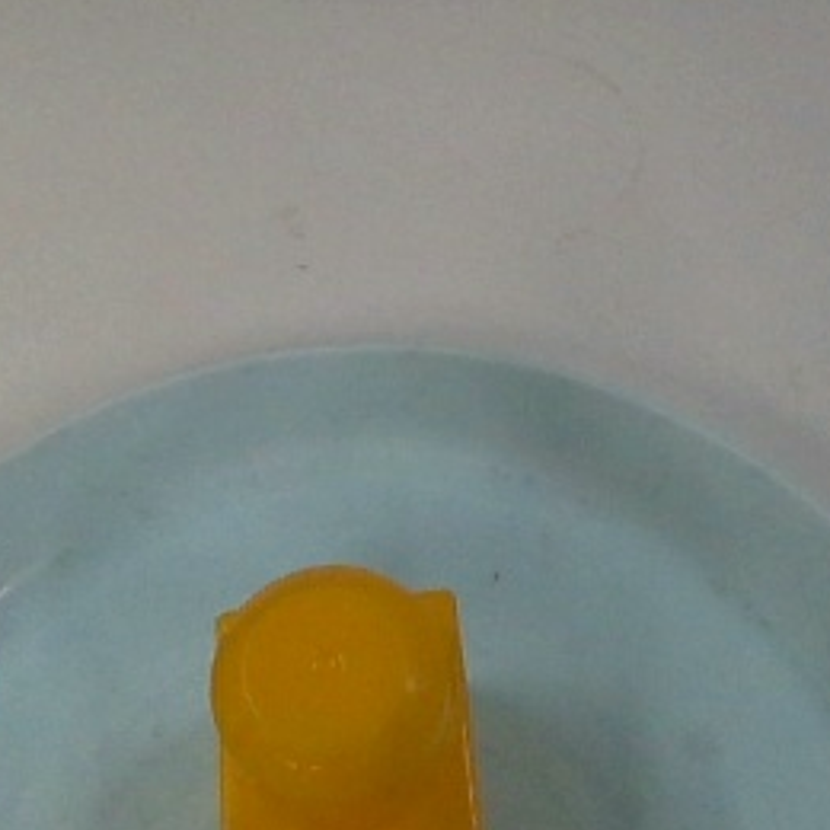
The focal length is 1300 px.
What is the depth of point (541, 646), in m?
0.20
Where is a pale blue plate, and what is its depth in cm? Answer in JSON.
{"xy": [691, 604], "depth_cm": 19.9}
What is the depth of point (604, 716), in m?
0.19
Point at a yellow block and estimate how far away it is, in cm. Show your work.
Location: (343, 815)
Opposite edges: (221, 807), (480, 807)
Span in the image = 480 - 221 = 259 px
True span ≈ 2.9 cm
Depth = focal length · true span / span in the image = 1300 · 2.9 / 259 = 14.6 cm
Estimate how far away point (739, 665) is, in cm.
19.3
